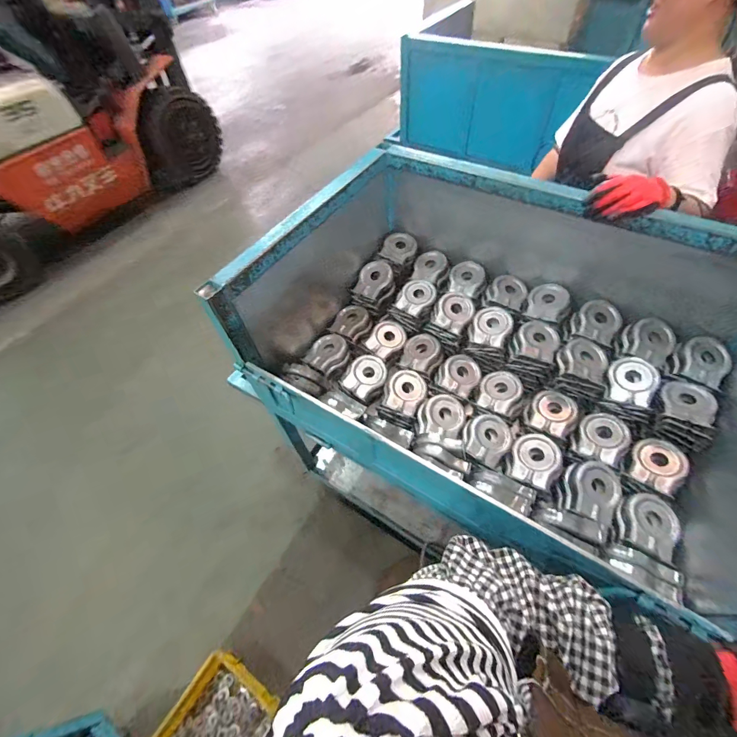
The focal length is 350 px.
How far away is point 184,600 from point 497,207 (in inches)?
75.88

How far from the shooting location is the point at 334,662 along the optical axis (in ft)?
0.464

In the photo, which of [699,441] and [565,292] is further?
[565,292]

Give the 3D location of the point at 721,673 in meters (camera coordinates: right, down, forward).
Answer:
(0.278, 0.240, 0.278)

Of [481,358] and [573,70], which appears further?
[573,70]

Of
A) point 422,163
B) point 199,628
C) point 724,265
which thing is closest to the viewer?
point 724,265

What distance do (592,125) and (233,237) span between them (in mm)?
2274

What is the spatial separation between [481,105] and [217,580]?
2.394 m

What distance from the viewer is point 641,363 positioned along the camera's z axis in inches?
31.31

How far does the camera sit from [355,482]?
136.9cm

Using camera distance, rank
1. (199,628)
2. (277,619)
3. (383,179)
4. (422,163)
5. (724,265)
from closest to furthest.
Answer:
(724,265) → (422,163) → (383,179) → (277,619) → (199,628)

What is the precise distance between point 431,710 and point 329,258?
965mm

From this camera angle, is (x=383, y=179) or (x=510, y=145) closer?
(x=383, y=179)

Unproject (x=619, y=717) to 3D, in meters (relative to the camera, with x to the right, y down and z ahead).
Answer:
(0.193, 0.269, 0.272)

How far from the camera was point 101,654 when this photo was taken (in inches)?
51.72

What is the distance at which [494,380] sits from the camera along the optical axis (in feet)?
2.909

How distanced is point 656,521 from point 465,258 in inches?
30.37

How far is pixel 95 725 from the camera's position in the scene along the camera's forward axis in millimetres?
997

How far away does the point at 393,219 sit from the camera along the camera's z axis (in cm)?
106.5

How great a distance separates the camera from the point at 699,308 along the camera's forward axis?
2.612 ft

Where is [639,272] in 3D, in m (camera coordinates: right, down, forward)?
(0.634, -0.224, 0.827)

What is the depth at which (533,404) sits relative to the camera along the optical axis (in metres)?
0.838

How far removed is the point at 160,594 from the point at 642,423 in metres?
1.927
